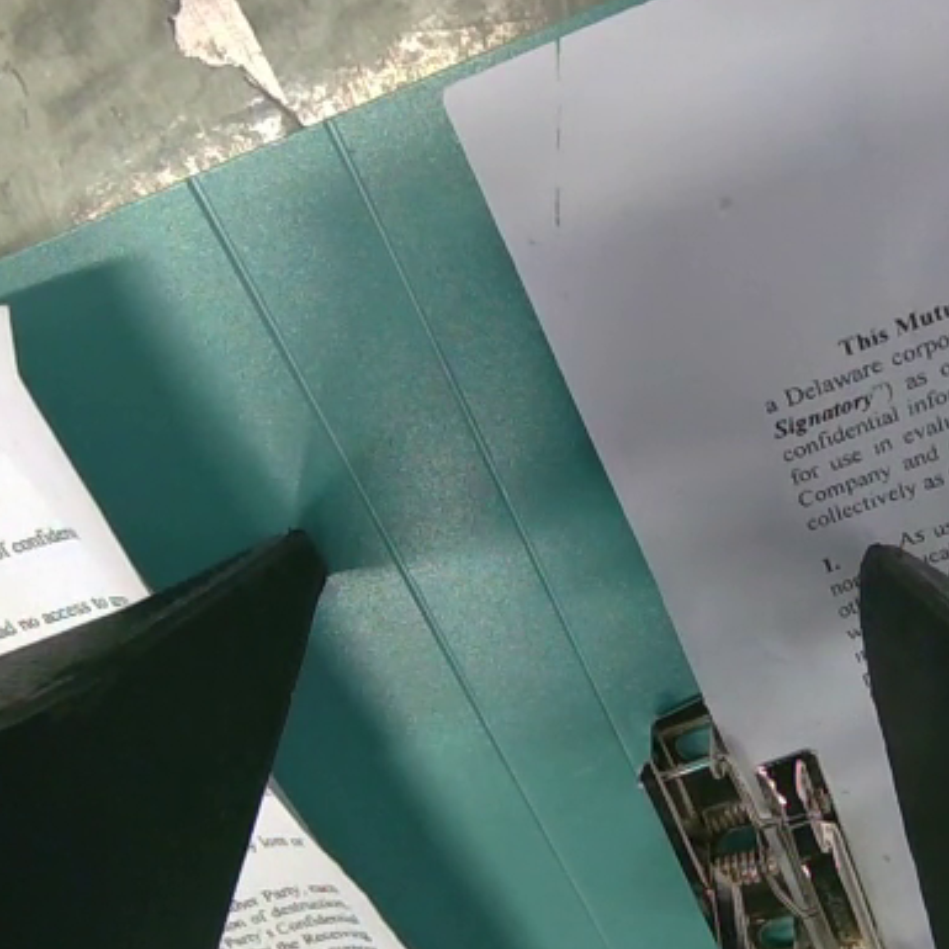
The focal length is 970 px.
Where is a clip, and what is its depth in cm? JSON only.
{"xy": [762, 851], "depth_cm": 16.7}
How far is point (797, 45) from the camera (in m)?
0.121
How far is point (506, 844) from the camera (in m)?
0.175
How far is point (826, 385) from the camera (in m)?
0.138
